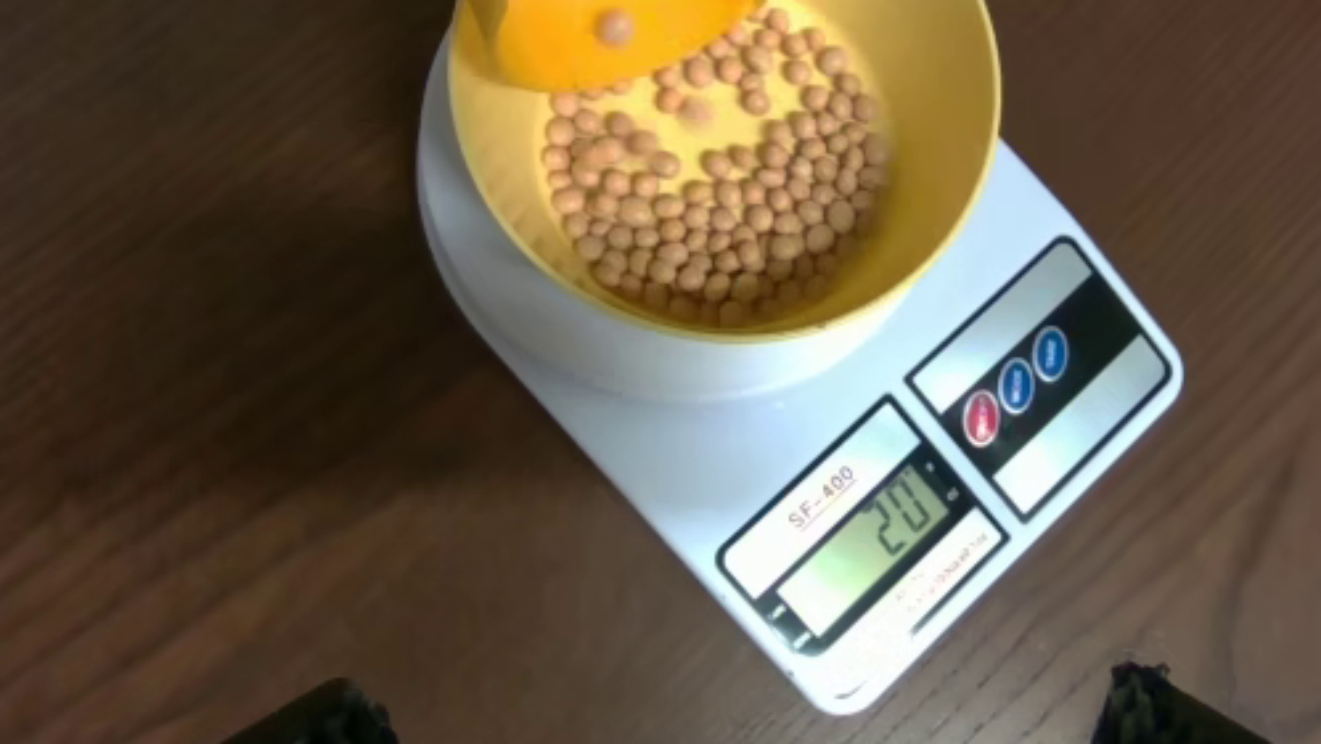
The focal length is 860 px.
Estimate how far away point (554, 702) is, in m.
0.25
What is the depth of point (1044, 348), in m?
0.25
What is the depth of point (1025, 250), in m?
0.25
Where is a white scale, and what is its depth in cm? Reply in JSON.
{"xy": [843, 493], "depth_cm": 24.0}
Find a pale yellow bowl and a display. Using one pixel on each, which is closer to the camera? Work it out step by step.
Pale yellow bowl: pixel (890, 1), depth ≈ 21.2 cm
Display: pixel (904, 514), depth ≈ 24.3 cm
Compare the depths: 21.2 < 24.3
Closer to the camera: pale yellow bowl
